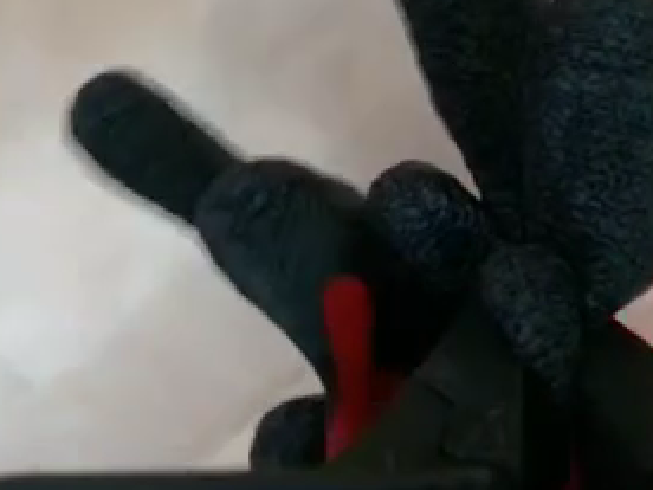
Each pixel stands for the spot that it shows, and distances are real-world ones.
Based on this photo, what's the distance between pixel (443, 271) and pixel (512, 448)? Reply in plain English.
The estimated distance from pixel (512, 448) to pixel (443, 271) is 1.5 inches.
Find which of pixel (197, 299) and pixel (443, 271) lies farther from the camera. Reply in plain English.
Comparing pixel (197, 299) with pixel (443, 271), the object at greater depth is pixel (197, 299).
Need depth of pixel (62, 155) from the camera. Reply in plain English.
From the viewpoint of this photo, pixel (62, 155) is 7.3 inches away.
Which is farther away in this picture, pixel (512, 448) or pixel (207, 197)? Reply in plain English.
For pixel (512, 448) versus pixel (207, 197), the deeper object is pixel (207, 197).
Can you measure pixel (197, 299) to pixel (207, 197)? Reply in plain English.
The estimated distance from pixel (207, 197) to pixel (197, 299) is 3.5 inches.
